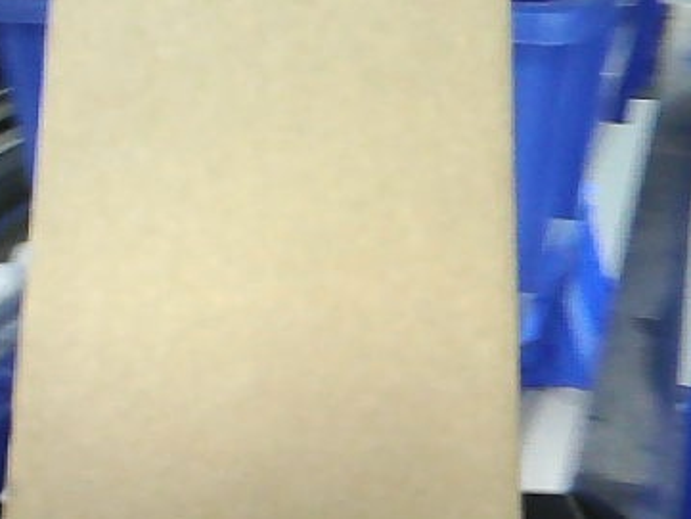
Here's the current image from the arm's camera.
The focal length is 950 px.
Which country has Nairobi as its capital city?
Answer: Nairobi is the capital of Kenya.
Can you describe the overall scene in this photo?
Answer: A plain tan surface fills most of the view, very close to the camera. Behind it are blue plastic containers, with pale strips and a grey area on the right. The picture is somewhat blurry.
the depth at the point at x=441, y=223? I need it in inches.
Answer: about 3.5 inches
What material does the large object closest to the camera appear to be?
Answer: Brown cardboard
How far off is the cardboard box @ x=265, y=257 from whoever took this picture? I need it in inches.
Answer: about 3.4 inches
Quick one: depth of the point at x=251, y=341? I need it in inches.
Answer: about 3.4 inches
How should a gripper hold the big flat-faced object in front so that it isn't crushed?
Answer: Grip opposite sides gently
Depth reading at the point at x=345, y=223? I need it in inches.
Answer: about 3.5 inches
